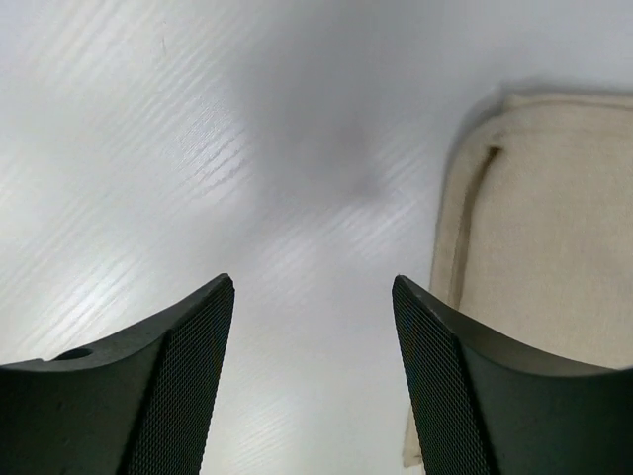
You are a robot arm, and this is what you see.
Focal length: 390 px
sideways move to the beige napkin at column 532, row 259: Right 4 inches.
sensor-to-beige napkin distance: 8 inches.
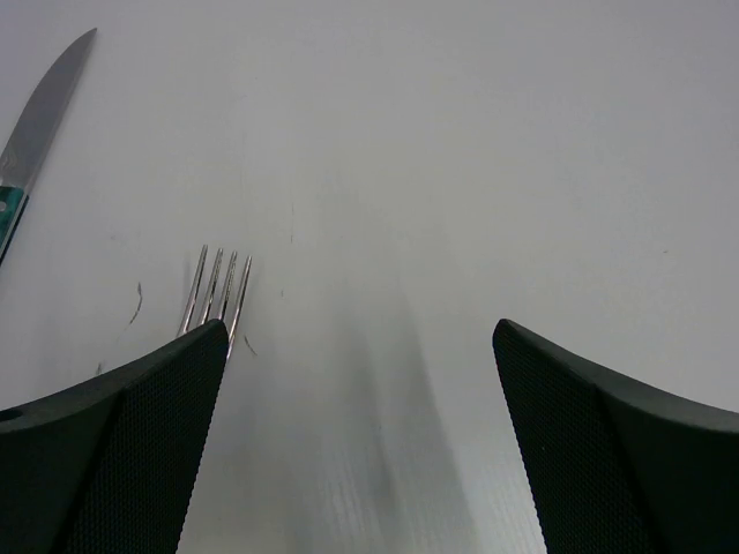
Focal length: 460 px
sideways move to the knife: Left 7 inches.
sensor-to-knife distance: 9 inches.
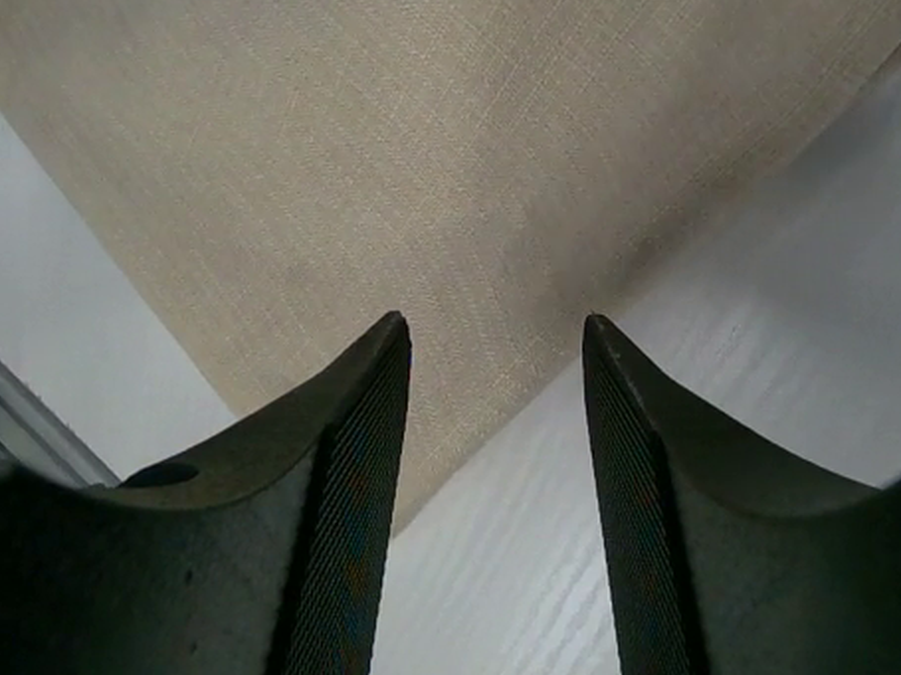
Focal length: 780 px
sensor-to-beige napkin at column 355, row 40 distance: 8 inches.
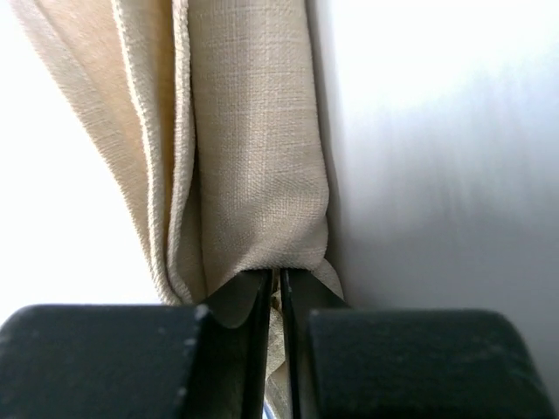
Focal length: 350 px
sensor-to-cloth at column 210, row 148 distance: 4 inches.
